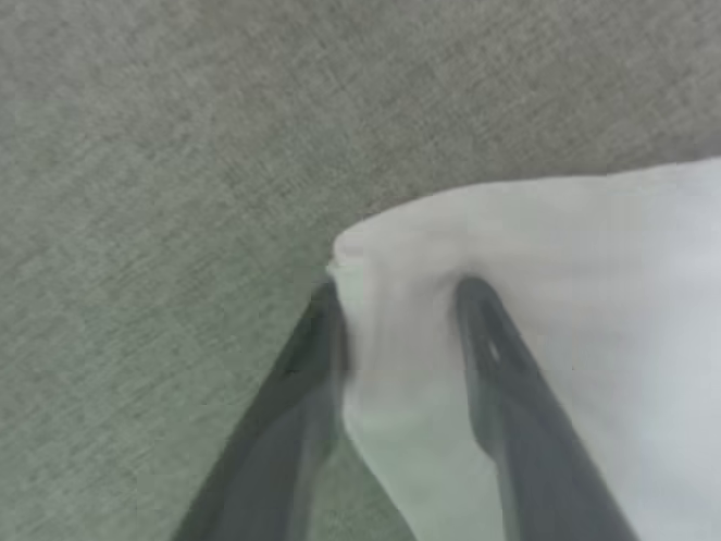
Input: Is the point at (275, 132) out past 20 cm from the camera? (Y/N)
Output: N
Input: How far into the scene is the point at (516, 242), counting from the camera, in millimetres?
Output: Depth: 84 mm.
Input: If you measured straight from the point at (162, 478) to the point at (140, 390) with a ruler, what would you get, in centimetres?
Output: Roughly 1.8 cm.
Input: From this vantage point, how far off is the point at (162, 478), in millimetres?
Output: Depth: 101 mm.
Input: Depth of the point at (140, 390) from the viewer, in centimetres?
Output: Around 9.6 cm.
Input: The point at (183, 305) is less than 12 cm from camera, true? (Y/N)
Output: Y
